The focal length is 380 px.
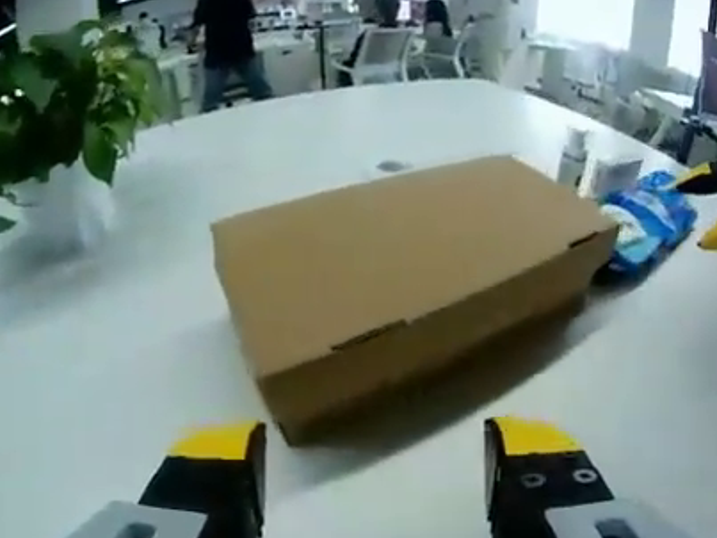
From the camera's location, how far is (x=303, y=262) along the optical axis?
0.235 metres

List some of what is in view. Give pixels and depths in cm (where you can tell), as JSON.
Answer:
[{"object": "closed brown cardboard shoe box", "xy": [399, 280], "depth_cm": 21.9}, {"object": "potted plant", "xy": [43, 127]}, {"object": "white round table", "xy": [25, 367]}, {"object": "blue wipes pack", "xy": [644, 216], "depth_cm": 37.3}]

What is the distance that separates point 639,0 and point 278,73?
437.7cm

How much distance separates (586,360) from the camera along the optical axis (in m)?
0.262

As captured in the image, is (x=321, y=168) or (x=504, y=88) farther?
(x=504, y=88)

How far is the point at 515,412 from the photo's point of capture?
0.774 ft

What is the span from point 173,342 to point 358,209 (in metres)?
0.197

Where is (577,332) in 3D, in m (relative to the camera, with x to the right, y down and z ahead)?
(0.191, 0.057, 0.286)

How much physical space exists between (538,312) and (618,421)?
11.0 cm

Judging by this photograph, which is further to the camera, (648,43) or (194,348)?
(648,43)

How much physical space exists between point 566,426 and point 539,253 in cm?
12.6

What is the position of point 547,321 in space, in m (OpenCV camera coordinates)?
(0.164, 0.047, 0.296)

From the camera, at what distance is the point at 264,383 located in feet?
0.566

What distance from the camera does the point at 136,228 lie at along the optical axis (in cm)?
44.9

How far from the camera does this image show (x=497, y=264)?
0.226 metres

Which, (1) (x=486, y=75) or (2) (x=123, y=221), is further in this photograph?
(1) (x=486, y=75)

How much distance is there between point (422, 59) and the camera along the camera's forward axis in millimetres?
2864

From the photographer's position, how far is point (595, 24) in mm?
3342
